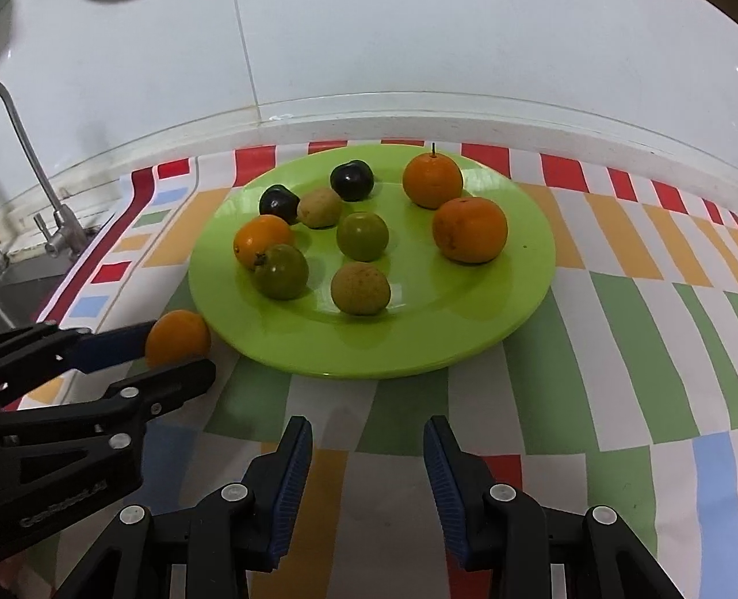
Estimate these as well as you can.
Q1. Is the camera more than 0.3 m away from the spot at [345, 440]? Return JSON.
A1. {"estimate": false}

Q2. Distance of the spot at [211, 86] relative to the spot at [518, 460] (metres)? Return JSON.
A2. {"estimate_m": 0.370}

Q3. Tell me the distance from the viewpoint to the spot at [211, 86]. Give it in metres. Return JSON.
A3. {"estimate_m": 0.269}

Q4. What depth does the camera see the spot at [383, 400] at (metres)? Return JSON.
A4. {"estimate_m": 0.147}

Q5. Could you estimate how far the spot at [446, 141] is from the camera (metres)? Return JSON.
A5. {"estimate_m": 0.288}

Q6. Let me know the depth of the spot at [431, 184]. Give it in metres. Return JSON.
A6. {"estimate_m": 0.219}

